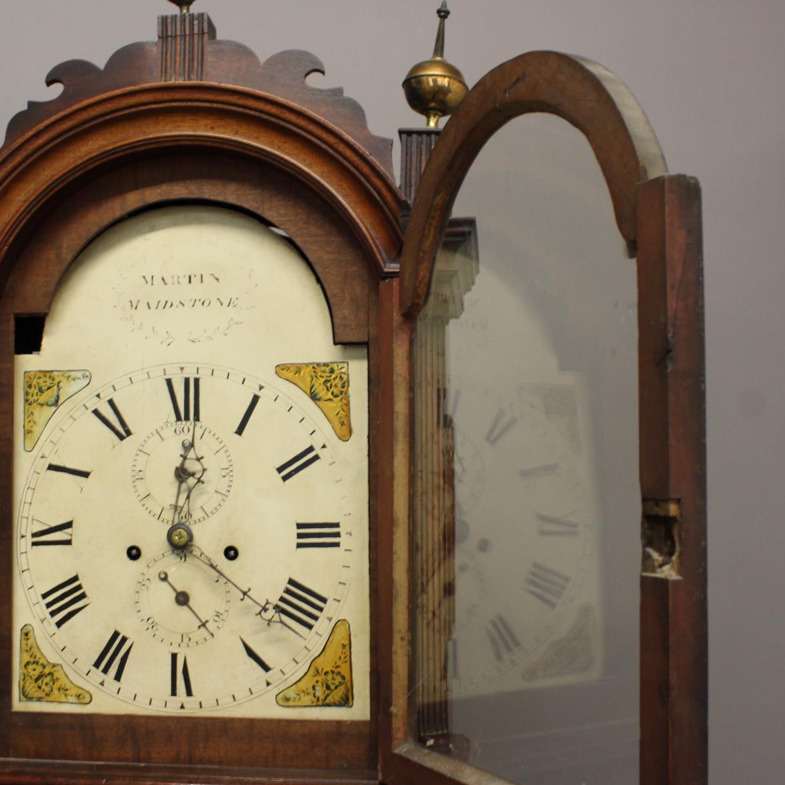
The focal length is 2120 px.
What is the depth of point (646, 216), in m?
1.35
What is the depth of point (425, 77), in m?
1.75
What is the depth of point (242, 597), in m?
1.76
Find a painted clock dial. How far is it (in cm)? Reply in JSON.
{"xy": [193, 480], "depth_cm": 177.9}
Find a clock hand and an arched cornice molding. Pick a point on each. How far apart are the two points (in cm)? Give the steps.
Clock hand: pixel (248, 596), depth: about 176.4 cm
Arched cornice molding: pixel (131, 140), depth: about 178.0 cm
Difference in the image plane: about 39.4 cm
Depth difference = 178.0 - 176.4 = 1.6 cm
Total distance = sqrt(difference in the image plane^2 + depth difference^2) = sqrt(39.4^2 + 1.6^2) = 39.4 cm
